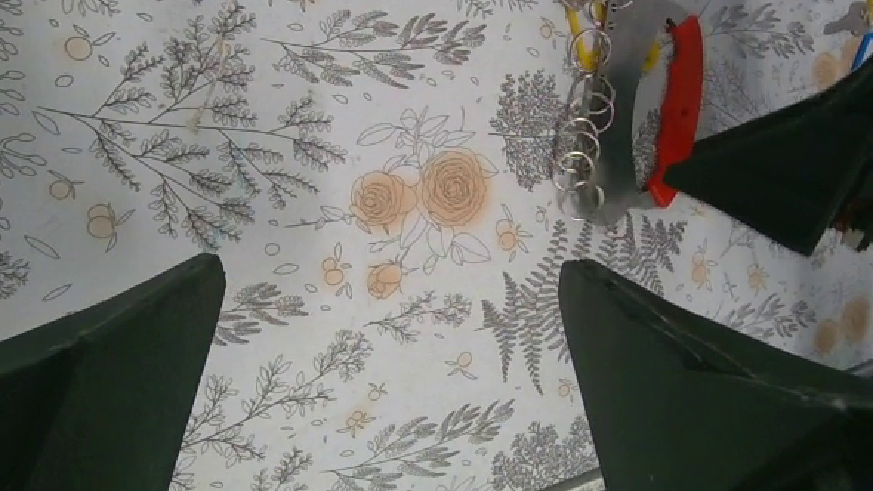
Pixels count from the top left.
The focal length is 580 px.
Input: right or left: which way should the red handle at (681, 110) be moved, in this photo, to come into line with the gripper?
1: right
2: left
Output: 2: left
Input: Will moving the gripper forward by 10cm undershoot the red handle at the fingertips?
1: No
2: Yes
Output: 2: Yes
